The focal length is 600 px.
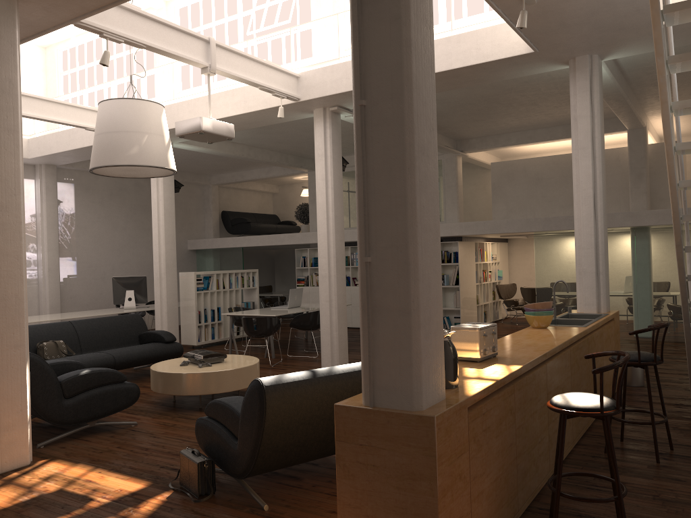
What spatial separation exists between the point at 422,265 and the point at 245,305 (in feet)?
42.7

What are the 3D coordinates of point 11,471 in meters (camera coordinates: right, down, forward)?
(-3.44, 2.19, 6.15)

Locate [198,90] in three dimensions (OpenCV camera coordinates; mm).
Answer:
(-3374, -3886, 13757)

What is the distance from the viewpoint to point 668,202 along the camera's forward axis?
14471mm

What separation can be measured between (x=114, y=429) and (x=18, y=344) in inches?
75.5

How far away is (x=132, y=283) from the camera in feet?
53.1

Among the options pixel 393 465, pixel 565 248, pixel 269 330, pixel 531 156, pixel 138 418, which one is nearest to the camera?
pixel 393 465

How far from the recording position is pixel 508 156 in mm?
19632

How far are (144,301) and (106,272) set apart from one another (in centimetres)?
296

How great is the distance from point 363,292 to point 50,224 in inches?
609

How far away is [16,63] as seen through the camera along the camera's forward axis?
635 cm

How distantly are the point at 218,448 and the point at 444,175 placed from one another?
42.3 ft

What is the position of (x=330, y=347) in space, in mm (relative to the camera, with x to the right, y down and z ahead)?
(-289, 1677, 11397)

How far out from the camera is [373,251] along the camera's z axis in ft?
11.9

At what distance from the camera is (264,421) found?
476cm

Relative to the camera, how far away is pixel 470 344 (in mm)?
5056

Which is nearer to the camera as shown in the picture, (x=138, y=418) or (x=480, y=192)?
(x=138, y=418)

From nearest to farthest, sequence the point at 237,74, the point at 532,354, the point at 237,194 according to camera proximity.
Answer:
1. the point at 532,354
2. the point at 237,74
3. the point at 237,194

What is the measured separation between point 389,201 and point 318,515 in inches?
110

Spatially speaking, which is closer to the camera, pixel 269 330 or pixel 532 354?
pixel 532 354

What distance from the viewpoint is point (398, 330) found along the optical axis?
353cm

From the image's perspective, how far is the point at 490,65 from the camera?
9196mm
